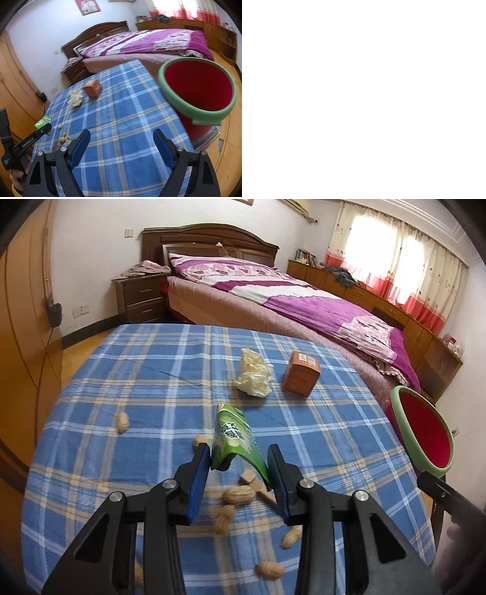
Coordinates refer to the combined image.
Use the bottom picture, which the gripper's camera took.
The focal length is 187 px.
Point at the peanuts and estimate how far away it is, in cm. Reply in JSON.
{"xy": [238, 495], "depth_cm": 14.9}
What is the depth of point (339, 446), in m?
0.220
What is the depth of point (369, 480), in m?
0.185
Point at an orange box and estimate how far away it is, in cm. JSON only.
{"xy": [301, 373], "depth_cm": 25.4}
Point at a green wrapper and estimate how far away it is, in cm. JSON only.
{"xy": [234, 442], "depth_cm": 9.8}
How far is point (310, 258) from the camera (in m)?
2.539
